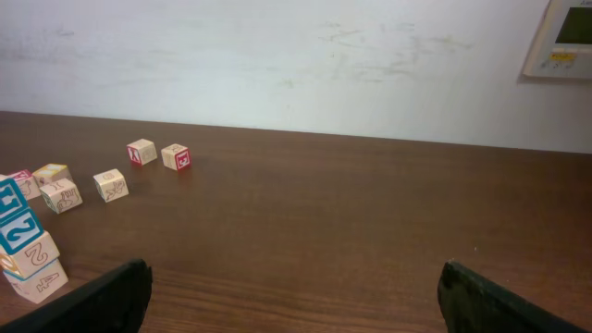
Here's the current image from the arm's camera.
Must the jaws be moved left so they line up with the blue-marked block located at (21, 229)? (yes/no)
Yes
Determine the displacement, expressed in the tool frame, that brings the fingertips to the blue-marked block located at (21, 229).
8.8 inches left, 3.1 inches down and 4.9 inches forward
